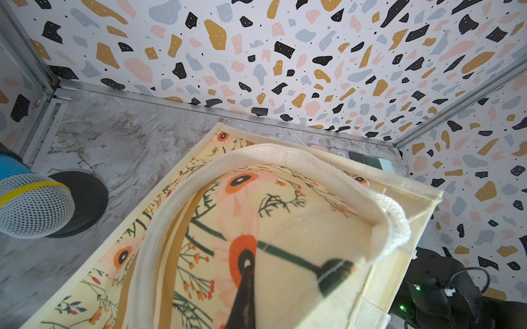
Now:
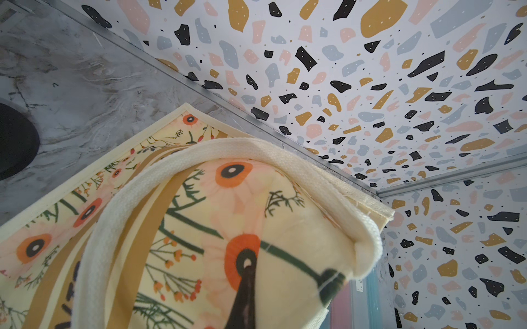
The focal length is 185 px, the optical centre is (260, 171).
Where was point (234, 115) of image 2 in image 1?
[238, 121]
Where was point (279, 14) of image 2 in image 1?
[250, 23]
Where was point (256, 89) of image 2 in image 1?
[250, 91]
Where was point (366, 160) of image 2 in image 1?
[371, 117]
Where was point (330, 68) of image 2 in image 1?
[308, 49]
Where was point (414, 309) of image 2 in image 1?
[463, 242]
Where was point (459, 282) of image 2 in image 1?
[502, 201]
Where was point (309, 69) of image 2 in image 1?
[290, 57]
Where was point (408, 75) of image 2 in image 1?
[381, 26]
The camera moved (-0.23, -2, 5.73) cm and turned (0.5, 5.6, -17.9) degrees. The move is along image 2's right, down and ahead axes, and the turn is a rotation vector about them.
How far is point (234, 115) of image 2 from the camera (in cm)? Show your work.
In image 1: (238, 121)
Lens distortion: small
Corrected for the turn = (238, 121) rotated by (-0.5, -5.6, 17.9) degrees = (236, 115)
Shift in x = 236 - 234 = 2 px, too small to triangulate
Estimated depth ≈ 49.3 cm
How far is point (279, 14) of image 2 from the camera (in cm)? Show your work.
In image 1: (250, 23)
Lens distortion: small, but non-square pixels can throw off triangulation
Estimated depth ≈ 33.2 cm
